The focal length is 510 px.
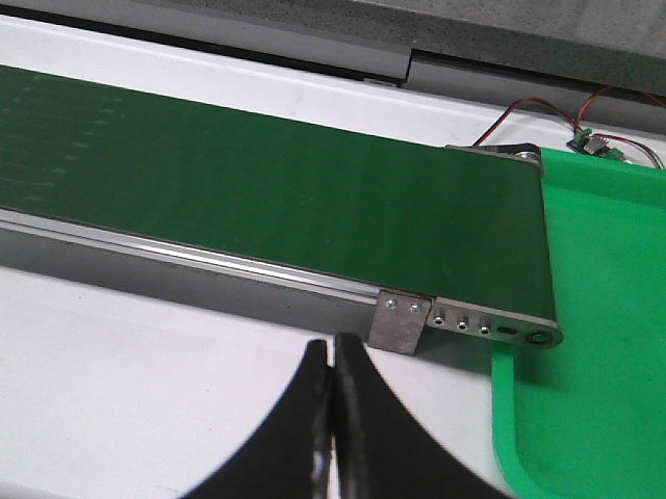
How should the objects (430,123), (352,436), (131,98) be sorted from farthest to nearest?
(430,123) → (131,98) → (352,436)

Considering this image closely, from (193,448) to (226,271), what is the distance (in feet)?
0.359

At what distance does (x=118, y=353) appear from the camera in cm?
35.1

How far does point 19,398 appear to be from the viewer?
326mm

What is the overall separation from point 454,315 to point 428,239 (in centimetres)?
5.7

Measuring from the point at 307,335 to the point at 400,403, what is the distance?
294 millimetres

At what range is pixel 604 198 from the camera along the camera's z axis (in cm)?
48.5

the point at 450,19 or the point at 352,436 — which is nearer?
the point at 352,436

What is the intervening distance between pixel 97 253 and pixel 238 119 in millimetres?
150

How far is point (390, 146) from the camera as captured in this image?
409 millimetres

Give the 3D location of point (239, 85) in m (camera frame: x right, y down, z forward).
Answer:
(-0.098, -0.167, 0.564)

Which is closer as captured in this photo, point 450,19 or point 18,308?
point 18,308

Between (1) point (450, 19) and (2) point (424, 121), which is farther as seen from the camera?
(2) point (424, 121)

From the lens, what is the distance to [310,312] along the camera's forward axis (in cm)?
35.8

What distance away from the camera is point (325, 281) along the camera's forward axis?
326mm

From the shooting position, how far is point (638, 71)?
1.635 ft

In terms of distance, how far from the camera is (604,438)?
0.334m

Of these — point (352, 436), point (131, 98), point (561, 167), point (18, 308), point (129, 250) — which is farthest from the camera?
point (561, 167)

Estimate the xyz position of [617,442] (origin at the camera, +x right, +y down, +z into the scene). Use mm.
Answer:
(186, 132, 333)

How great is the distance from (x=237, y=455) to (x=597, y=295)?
40.9 centimetres

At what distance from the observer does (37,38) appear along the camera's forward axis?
591 mm

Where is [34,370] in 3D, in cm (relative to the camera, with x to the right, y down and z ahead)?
(-19.3, 8.7, 33.9)

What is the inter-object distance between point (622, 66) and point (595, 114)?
69 millimetres
